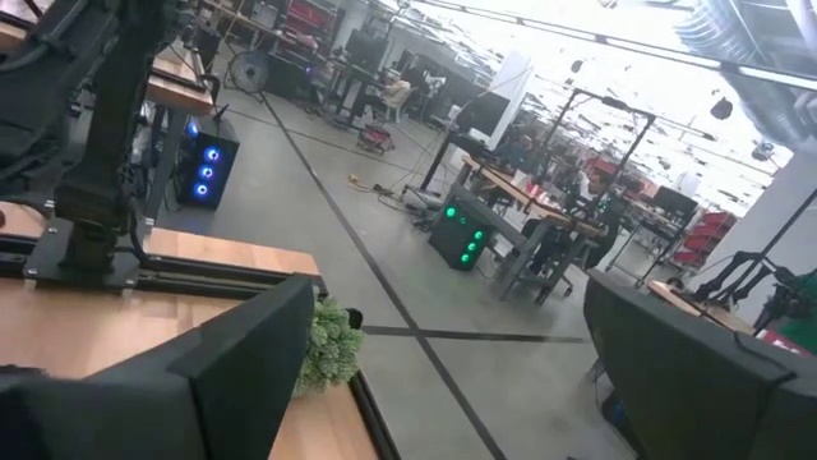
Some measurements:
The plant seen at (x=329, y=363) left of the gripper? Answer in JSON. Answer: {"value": true}
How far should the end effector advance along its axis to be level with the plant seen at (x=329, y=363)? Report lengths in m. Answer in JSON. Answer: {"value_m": 0.323}
